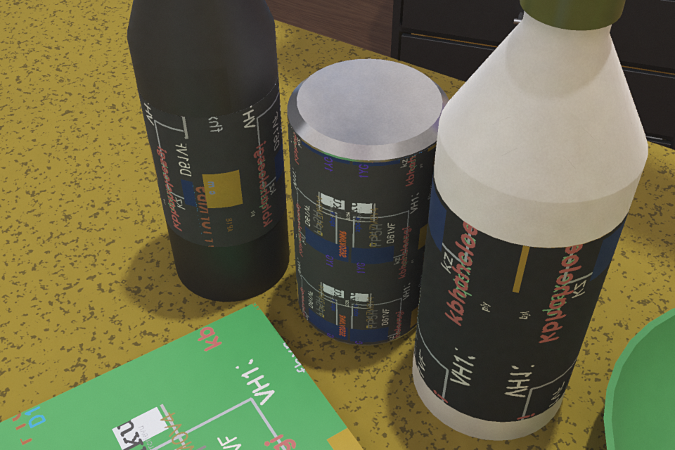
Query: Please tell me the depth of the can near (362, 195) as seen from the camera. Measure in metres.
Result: About 0.312 m.
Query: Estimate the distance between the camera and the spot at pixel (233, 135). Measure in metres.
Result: About 0.332 m.
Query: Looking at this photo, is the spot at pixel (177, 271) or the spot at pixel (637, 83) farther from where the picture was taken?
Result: The spot at pixel (637, 83).
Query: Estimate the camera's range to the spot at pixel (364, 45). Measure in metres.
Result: About 2.204 m.
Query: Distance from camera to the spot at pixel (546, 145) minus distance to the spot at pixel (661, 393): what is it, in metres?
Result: About -0.102 m.
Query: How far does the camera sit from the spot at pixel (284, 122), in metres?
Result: About 0.508 m.
